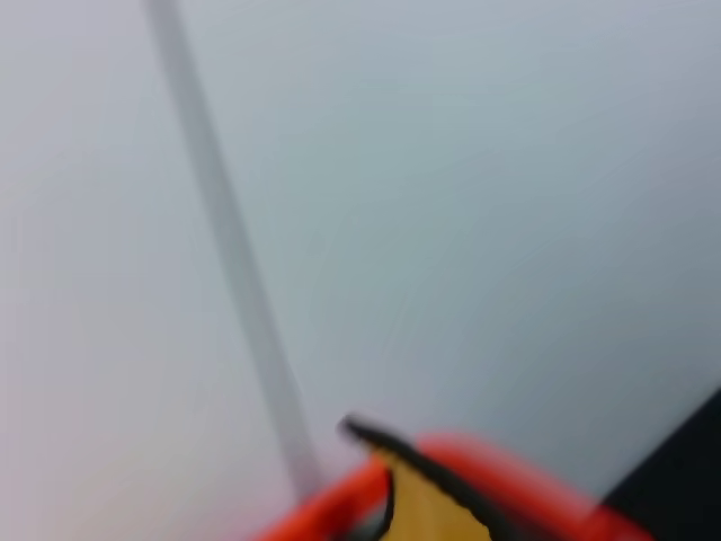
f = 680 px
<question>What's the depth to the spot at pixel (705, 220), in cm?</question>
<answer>Around 48.0 cm.</answer>
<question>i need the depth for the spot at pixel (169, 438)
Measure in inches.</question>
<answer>I'd estimate 12.4 in.</answer>
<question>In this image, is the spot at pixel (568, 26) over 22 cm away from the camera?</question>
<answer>Yep</answer>
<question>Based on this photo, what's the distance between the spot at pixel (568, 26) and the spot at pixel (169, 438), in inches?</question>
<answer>~11.5 in</answer>
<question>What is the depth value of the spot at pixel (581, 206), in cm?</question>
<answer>Depth: 41.4 cm.</answer>
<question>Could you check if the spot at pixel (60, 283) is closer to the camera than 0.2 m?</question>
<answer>Nope</answer>
